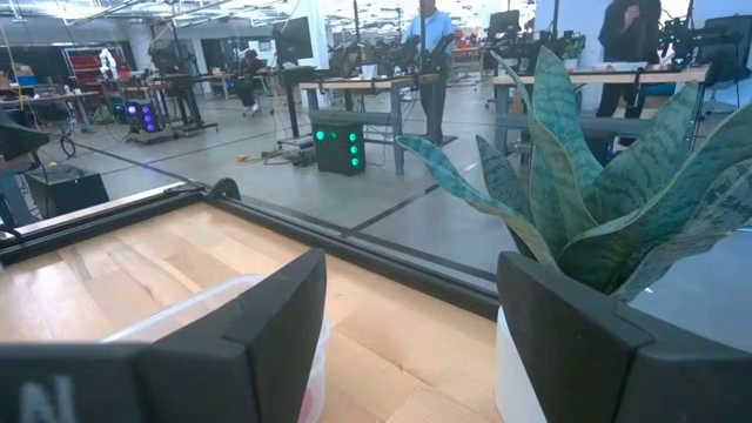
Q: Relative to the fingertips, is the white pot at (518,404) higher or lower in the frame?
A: Lower.
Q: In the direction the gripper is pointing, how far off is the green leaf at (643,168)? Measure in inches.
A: 4.1in.
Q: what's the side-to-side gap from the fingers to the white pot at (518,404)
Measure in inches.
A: 3.4in right.
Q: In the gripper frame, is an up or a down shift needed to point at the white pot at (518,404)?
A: Down.
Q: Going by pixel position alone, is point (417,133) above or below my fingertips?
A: Above.
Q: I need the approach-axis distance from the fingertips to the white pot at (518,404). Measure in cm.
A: 9.6cm.
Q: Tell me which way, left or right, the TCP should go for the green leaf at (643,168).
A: Right.
